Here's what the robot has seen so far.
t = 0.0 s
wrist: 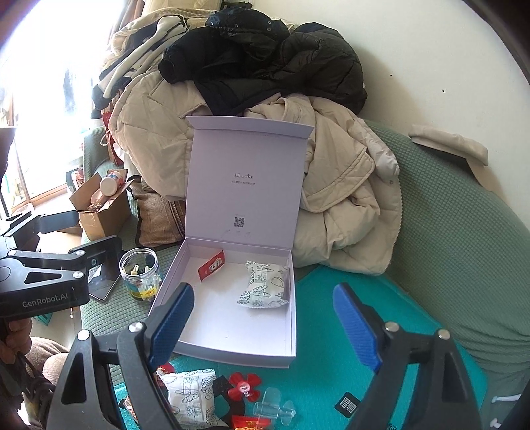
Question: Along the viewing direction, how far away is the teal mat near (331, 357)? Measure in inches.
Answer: ~11.2 inches

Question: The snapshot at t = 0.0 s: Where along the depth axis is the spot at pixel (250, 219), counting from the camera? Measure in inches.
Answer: ~15.5 inches

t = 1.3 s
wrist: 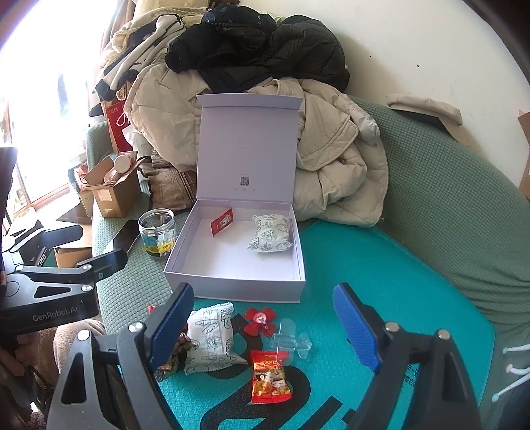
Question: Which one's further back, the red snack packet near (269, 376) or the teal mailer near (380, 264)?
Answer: the teal mailer

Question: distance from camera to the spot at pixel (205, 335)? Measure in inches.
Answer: ~9.1 inches

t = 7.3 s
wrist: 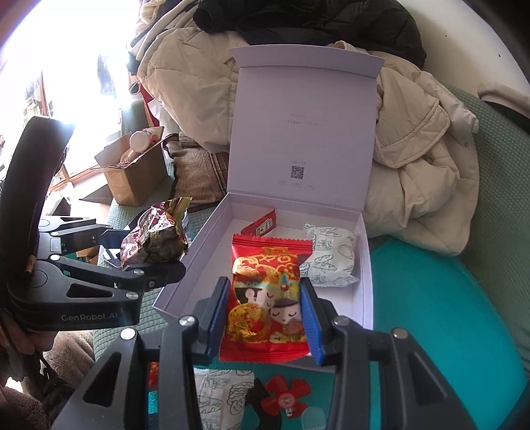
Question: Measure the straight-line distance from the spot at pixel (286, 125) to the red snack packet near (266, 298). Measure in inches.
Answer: ~10.2 inches

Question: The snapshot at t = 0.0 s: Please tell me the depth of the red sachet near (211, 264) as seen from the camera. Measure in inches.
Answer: ~15.2 inches

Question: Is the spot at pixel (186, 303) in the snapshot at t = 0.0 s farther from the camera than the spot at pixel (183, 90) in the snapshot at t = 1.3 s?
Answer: no

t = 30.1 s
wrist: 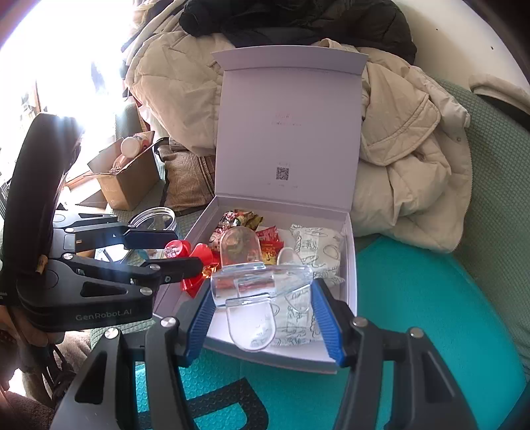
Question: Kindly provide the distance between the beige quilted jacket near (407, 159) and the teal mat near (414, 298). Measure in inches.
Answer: ~8.9 inches

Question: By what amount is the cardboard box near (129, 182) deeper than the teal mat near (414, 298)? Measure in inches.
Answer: ~5.8 inches

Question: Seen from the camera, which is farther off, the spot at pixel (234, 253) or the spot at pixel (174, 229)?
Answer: the spot at pixel (174, 229)

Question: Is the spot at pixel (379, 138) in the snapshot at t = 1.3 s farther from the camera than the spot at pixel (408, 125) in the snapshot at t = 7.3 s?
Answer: yes

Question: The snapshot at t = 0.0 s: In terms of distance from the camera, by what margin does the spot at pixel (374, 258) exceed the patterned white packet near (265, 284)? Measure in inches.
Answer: ~2.5 inches

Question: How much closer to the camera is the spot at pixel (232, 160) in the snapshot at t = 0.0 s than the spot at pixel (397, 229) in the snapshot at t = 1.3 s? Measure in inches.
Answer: 4.4 inches

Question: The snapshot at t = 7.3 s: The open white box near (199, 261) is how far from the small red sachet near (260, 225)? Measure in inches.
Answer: ~4.2 inches

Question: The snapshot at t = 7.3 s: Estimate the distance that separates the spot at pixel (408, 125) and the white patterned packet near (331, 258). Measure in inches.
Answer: ~11.5 inches

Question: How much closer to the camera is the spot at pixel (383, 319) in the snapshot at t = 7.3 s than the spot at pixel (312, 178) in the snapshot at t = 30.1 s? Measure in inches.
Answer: 2.9 inches

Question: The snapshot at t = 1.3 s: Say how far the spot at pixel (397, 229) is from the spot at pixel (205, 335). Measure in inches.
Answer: ~20.9 inches

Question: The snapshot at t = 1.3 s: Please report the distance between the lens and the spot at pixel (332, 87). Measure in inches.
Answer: ~18.6 inches

